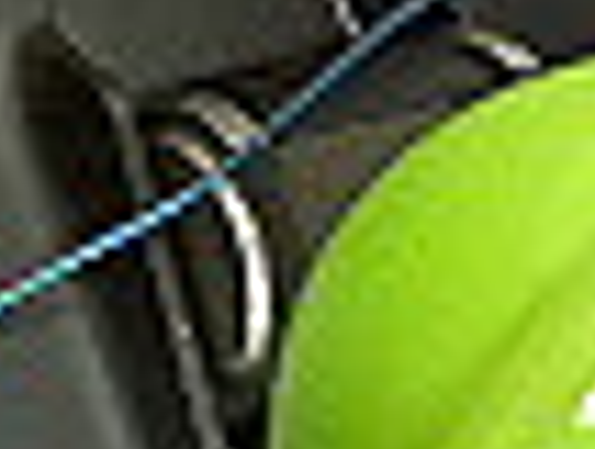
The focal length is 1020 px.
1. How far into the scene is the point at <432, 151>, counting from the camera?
Looks like 13.5 centimetres.
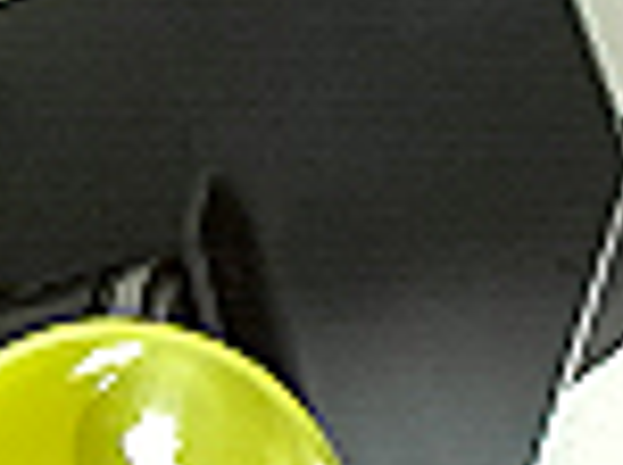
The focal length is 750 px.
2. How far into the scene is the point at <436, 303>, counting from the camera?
Looks like 40.9 centimetres.
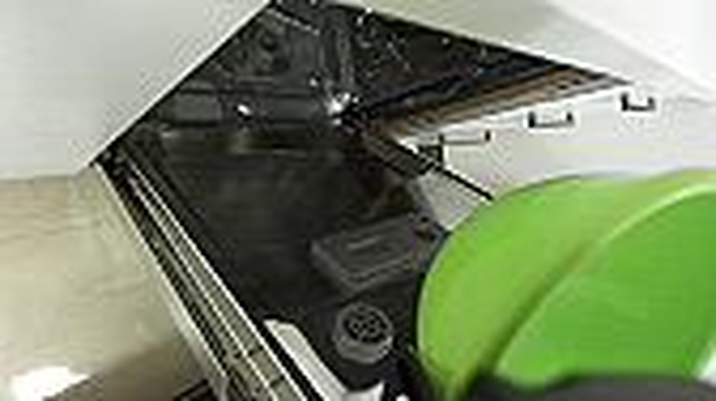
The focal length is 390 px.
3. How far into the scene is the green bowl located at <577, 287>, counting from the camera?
Looks like 17.6 centimetres.
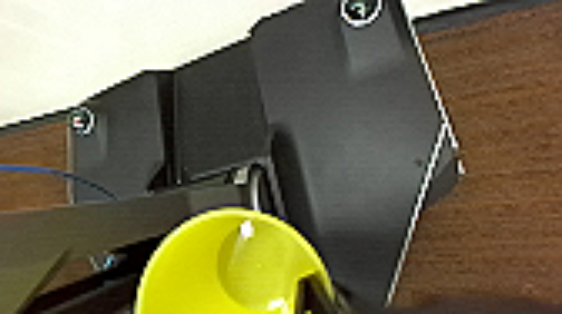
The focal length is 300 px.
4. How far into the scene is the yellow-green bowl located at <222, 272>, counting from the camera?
Looks like 19.1 centimetres.
